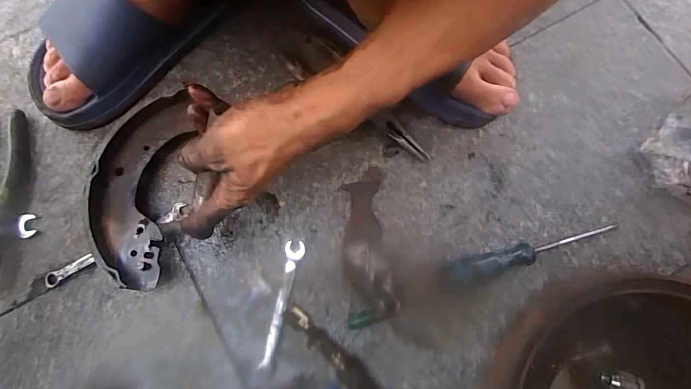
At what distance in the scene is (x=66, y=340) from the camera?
0.353 meters

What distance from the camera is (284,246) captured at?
0.389 meters

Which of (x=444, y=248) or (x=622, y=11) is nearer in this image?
(x=444, y=248)

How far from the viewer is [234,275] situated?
37.9 cm

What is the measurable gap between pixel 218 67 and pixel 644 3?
51.9 cm

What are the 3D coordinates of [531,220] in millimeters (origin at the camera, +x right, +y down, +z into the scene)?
(195, 28, 406)

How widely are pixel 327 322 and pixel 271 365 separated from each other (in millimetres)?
66

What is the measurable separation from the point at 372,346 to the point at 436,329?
0.215 ft

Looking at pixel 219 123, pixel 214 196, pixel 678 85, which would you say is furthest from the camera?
pixel 678 85

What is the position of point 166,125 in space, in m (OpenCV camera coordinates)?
(-0.189, -0.072, 0.396)

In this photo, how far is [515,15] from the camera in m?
0.254

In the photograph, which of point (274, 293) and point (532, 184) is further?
point (532, 184)

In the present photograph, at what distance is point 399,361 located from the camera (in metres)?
0.363

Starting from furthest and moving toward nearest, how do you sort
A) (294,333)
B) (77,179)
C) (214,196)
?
(77,179) > (294,333) > (214,196)

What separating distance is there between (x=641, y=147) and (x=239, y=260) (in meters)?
0.444

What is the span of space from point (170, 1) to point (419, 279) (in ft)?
1.229

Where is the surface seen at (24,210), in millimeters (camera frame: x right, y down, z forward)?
(-340, 18, 387)

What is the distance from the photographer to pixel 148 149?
389mm

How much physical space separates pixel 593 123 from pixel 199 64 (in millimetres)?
453

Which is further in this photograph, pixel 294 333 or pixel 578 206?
pixel 578 206

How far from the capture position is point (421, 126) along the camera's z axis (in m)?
0.432

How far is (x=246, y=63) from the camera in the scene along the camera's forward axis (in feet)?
1.466

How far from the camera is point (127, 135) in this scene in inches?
15.16
